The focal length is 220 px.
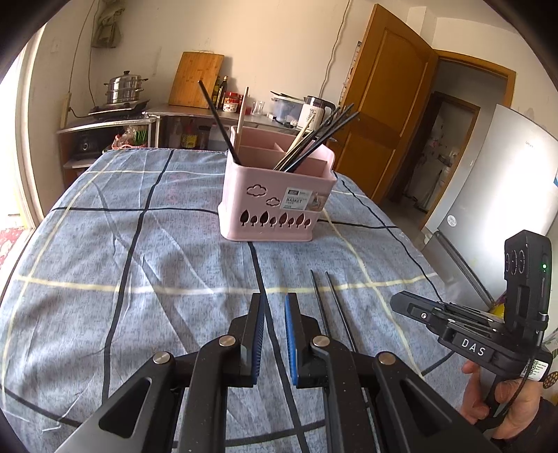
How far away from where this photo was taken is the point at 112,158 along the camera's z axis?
1.323 feet

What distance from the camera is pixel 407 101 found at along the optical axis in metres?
1.22

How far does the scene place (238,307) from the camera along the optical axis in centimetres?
21.8

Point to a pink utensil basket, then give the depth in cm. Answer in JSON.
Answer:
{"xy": [276, 206], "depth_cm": 28.8}

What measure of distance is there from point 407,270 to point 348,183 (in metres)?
0.37

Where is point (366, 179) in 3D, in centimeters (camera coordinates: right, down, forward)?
(77.9, -56.4, 169.1)

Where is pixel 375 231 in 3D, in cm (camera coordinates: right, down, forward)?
(21.6, -2.8, 43.5)

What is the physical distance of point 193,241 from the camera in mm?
270

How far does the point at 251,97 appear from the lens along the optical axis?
4.391 ft

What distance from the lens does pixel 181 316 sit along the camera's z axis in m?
0.19

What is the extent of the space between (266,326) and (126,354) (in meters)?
0.14

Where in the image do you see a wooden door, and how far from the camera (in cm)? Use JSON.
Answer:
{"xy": [380, 122], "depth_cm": 133.0}

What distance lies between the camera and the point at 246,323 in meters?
0.09

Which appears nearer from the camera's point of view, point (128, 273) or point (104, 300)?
point (104, 300)

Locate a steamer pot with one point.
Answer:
(122, 89)

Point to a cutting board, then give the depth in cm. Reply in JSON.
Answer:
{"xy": [195, 78], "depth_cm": 108.8}

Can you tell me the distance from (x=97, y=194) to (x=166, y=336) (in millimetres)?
310

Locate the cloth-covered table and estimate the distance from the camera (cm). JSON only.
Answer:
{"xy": [105, 279], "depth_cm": 18.6}

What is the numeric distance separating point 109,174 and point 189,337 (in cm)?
40.7

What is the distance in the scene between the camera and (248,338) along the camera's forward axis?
82 millimetres

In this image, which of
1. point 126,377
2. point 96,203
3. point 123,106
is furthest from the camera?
point 123,106

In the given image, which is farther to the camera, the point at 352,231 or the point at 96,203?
the point at 352,231
